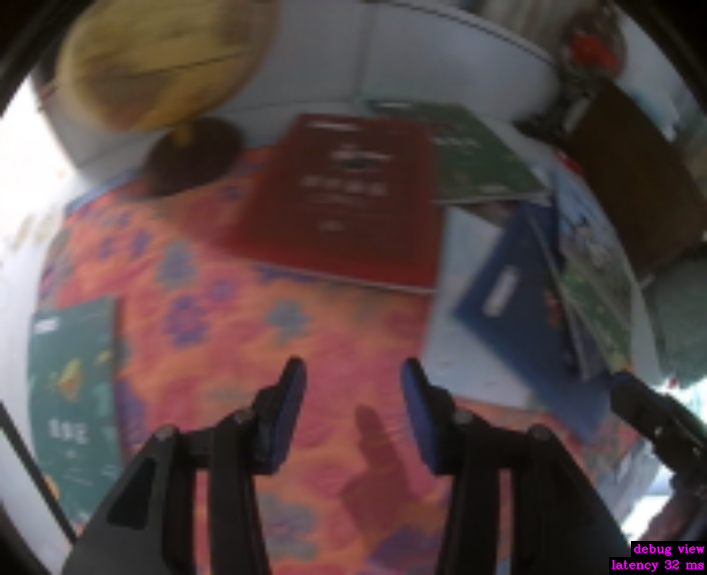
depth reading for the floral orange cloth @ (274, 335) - 18.3 cm
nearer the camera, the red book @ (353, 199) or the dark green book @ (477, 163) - The red book
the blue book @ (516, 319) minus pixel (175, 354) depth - 2.9 cm
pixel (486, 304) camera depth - 20.1 cm
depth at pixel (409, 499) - 14.6 cm
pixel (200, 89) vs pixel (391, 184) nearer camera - Pixel (200, 89)
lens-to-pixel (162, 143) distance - 23.9 cm
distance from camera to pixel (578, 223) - 22.2 cm
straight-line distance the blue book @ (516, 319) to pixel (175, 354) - 27.0 cm
